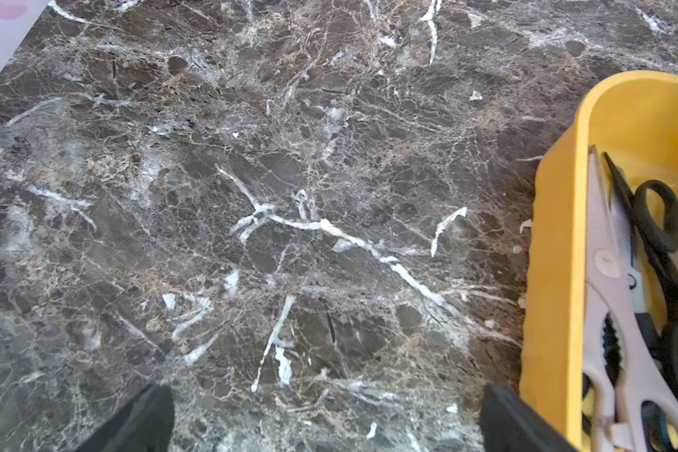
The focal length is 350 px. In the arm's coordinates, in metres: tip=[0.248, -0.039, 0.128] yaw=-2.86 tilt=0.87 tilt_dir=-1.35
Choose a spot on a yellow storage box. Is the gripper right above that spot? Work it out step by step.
Yellow storage box: pixel (665, 124)
Where the gripper would land: (311, 380)
Offset right in the picture ≈ 0.228 m
Offset up in the picture ≈ 0.142 m
Picture right, in the arm's axes = (cos(yaw), sin(yaw)) = (cos(-2.86), sin(-2.86)) = (-0.961, -0.278)
Picture up, in the arm's axes = (-sin(yaw), cos(yaw)) = (0.278, -0.961)
Move = offset right * picture right + offset up * picture up = 0.228 * (-0.961, -0.278) + 0.142 * (0.278, -0.961) = (-0.180, -0.200) m
Goal = tip + move = (0.248, -0.039) + (-0.180, -0.200) = (0.068, -0.239) m
Distance to move = sqrt((-0.180)^2 + (-0.200)^2) = 0.269 m
Lined up (within 0.02 m)? 0.269 >= 0.02, so no
